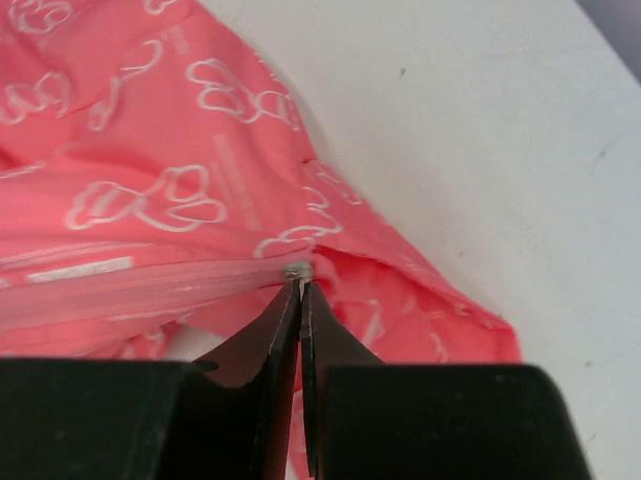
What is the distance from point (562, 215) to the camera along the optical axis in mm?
316

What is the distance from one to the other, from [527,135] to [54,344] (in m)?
0.35

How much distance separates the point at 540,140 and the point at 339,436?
1.166 feet

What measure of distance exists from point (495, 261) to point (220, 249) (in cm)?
21.5

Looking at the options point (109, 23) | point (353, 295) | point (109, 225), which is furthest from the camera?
point (109, 23)

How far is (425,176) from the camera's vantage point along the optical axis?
31.6 cm

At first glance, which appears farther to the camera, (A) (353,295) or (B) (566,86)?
(B) (566,86)

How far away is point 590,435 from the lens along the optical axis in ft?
0.95

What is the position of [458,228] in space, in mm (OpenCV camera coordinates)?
(105, -9, 310)

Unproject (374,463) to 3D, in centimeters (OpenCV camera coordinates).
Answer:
(0.4, 1.6, 2.8)

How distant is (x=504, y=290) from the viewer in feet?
1.00

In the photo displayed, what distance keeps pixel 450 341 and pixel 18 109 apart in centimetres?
30.1

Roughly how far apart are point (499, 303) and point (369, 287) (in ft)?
0.42

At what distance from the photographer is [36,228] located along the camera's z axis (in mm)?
184

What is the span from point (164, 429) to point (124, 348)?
208mm

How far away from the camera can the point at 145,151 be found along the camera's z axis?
21.2cm

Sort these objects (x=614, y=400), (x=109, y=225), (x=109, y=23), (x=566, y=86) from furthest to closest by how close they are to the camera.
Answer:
1. (x=566, y=86)
2. (x=614, y=400)
3. (x=109, y=23)
4. (x=109, y=225)

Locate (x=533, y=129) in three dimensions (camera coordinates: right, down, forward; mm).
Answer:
(171, -89, 327)

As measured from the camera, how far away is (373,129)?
320 mm

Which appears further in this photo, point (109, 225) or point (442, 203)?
point (442, 203)

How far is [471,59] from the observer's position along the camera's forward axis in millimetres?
334

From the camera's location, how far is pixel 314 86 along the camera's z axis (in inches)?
12.73
